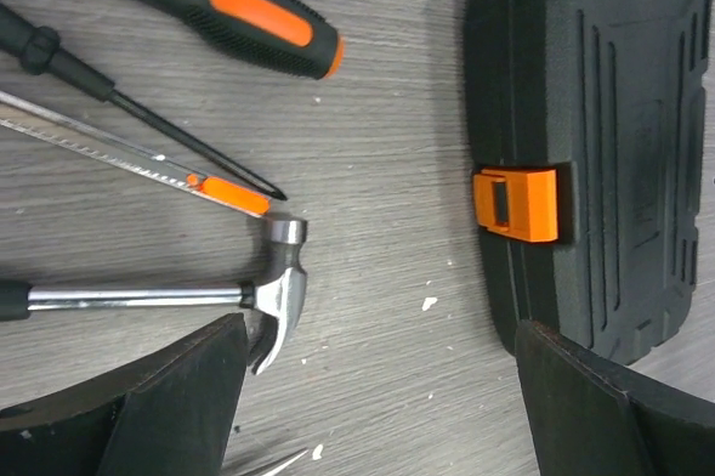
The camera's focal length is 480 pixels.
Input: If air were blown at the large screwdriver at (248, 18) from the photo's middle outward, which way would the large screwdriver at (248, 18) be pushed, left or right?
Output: Left.
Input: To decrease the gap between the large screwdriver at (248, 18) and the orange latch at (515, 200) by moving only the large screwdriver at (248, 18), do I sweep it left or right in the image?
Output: Right.
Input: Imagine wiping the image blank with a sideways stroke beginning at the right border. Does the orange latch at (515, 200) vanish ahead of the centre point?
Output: Yes.
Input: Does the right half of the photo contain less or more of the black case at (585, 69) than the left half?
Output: More.
